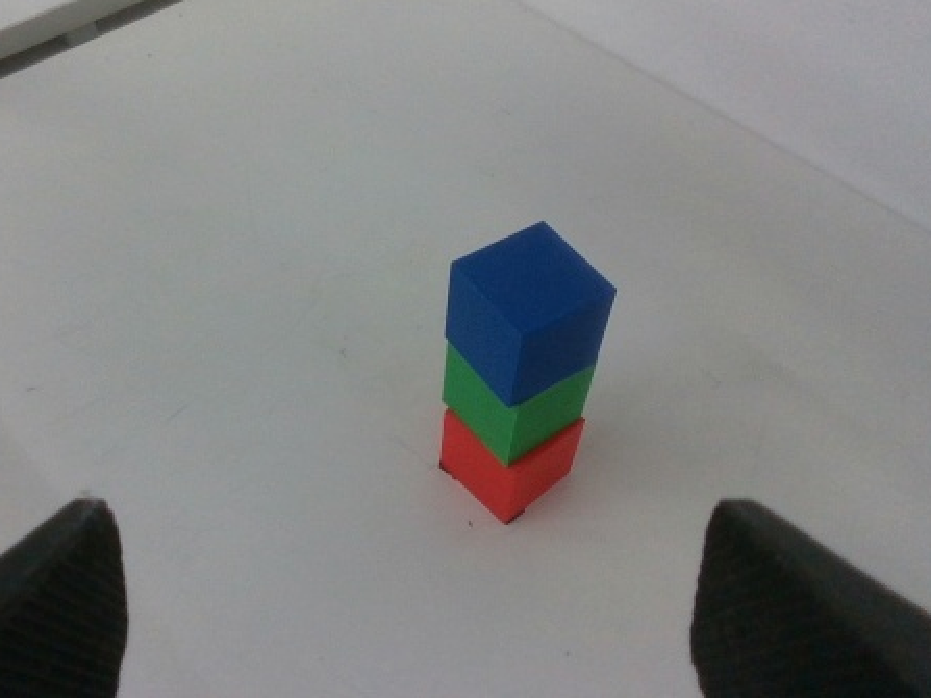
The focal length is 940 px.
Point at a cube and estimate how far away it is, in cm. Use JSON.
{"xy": [530, 294], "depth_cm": 38.0}
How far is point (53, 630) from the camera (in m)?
0.095
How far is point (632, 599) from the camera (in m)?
0.455
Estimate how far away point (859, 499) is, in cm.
49.2
